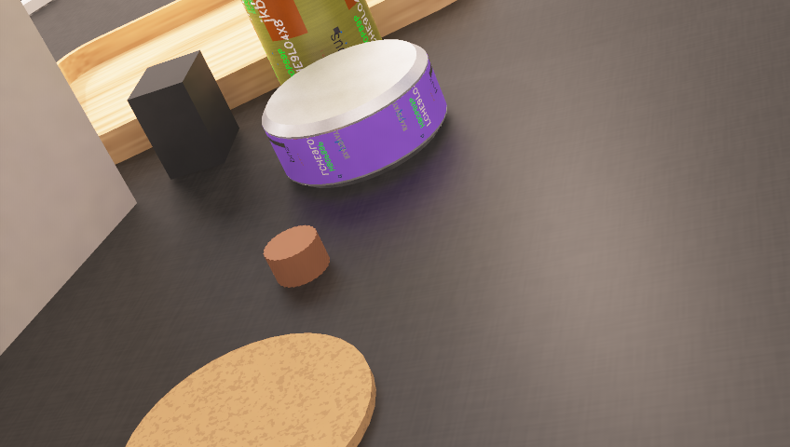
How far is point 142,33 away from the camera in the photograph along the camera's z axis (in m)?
0.832

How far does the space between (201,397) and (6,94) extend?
20.0 centimetres

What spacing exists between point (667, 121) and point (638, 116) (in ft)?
0.051

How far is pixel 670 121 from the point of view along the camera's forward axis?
1.553ft

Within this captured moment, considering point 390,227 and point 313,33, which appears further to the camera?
point 313,33

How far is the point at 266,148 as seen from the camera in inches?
23.76

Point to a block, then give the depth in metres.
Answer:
[184, 115], 0.595 metres

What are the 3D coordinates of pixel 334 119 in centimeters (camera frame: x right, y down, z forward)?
(-2.7, -4.6, 51.4)

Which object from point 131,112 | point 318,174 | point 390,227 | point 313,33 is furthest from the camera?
point 131,112

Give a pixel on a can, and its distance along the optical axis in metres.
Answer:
(355,114), 0.513 metres

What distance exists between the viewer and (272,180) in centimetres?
56.9

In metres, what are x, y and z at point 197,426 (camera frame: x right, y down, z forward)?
(-0.070, 0.072, 0.412)

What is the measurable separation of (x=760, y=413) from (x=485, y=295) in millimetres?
122

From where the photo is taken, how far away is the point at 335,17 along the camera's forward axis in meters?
0.596

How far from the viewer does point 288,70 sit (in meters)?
0.612

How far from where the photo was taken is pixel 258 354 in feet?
1.429

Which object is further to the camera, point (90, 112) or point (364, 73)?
point (90, 112)

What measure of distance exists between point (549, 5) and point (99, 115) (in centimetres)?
30.0

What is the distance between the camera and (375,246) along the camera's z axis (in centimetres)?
47.8
